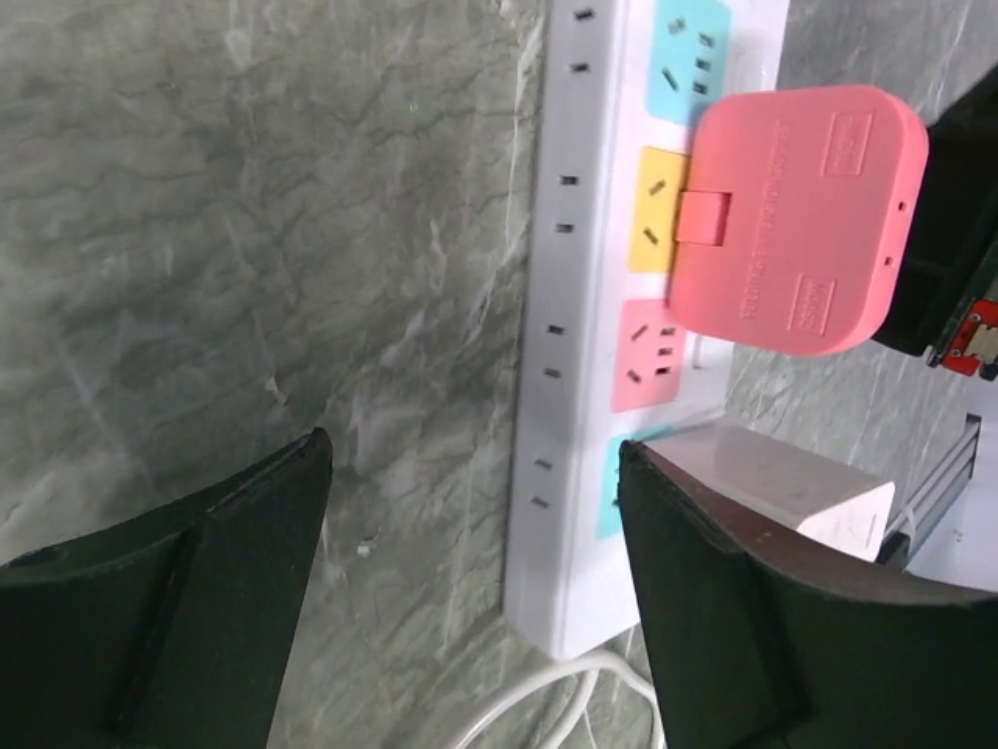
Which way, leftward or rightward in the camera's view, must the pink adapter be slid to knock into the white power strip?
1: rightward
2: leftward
2: leftward
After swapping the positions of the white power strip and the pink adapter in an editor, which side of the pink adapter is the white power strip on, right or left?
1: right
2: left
1: right
